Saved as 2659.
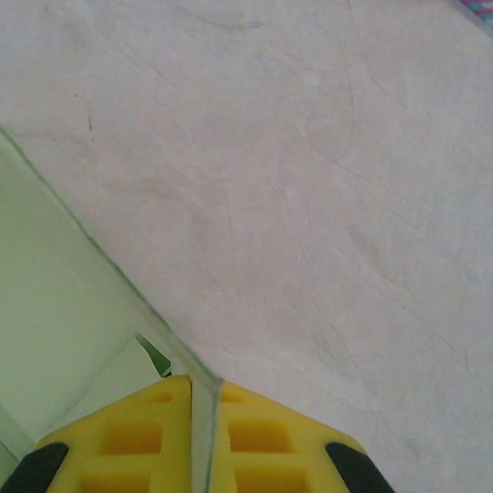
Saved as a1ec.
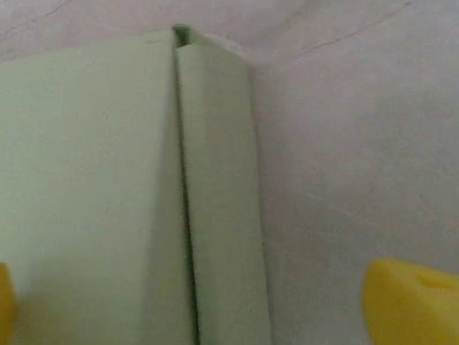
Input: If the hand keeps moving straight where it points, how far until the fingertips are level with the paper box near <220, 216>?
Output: approximately 0.7 inches
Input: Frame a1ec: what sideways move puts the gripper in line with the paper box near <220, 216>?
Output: right 0.3 inches
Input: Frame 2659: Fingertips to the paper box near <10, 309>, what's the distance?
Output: approximately 6.8 inches
